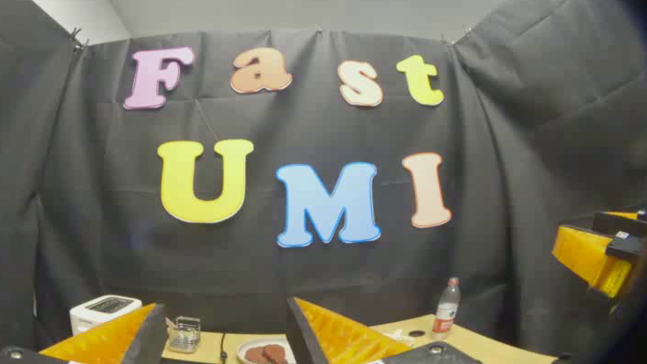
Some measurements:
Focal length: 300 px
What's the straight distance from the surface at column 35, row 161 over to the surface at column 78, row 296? 65.4 centimetres
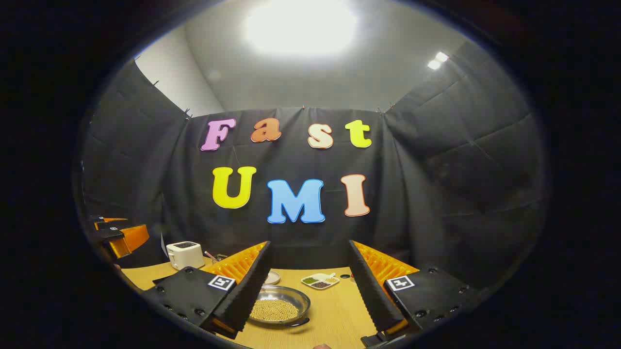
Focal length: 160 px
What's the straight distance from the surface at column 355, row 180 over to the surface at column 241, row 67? 224.5 centimetres
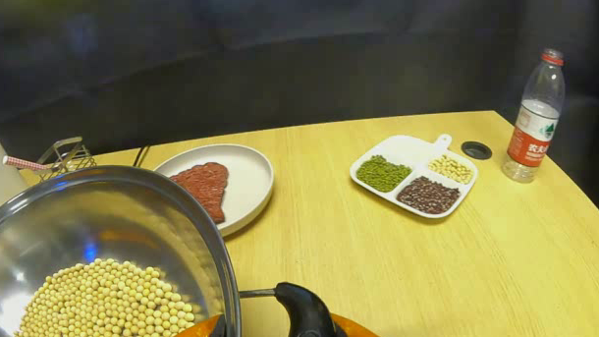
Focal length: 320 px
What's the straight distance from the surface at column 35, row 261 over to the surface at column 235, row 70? 49.1 centimetres
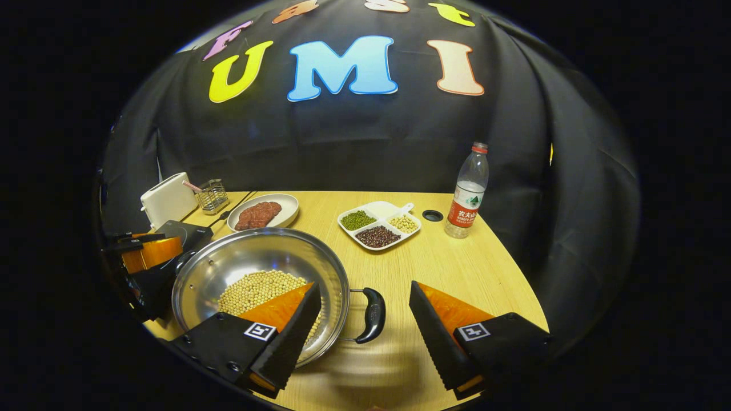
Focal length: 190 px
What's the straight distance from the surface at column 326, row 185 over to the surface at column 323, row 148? 15.1 centimetres
